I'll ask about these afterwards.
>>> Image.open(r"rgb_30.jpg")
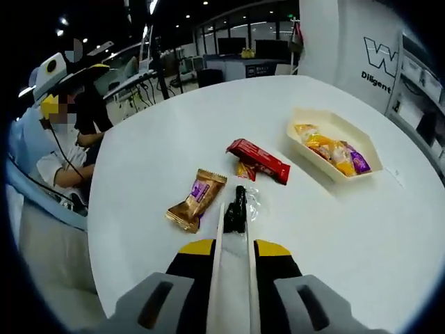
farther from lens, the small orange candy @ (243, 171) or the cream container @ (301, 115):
the cream container
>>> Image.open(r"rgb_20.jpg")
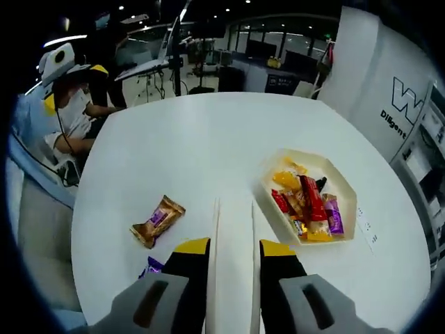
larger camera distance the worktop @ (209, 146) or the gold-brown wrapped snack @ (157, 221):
the worktop
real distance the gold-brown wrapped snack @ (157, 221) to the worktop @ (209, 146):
0.193 m
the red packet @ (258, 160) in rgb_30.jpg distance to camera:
0.194 m
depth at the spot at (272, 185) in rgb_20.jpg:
0.252 m
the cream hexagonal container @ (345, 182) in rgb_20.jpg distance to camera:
0.246 m
